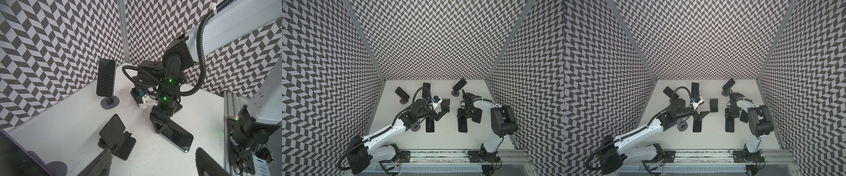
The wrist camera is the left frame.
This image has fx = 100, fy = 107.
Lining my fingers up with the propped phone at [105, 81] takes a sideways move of 18.4 centimeters to the left.
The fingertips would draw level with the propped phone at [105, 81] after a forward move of 33.4 centimeters.
